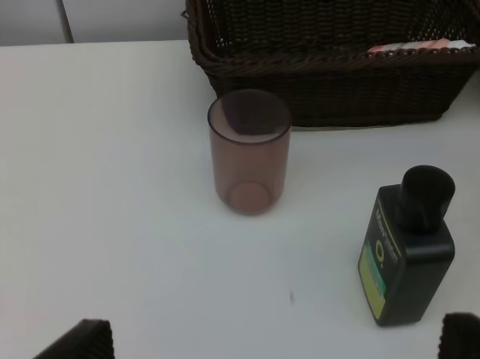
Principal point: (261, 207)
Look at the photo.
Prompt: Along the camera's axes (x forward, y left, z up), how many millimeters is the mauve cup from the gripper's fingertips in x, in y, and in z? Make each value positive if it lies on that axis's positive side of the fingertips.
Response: [314, 12, 103]

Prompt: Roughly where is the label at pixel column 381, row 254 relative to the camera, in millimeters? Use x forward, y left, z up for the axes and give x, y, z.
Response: [373, -86, -34]

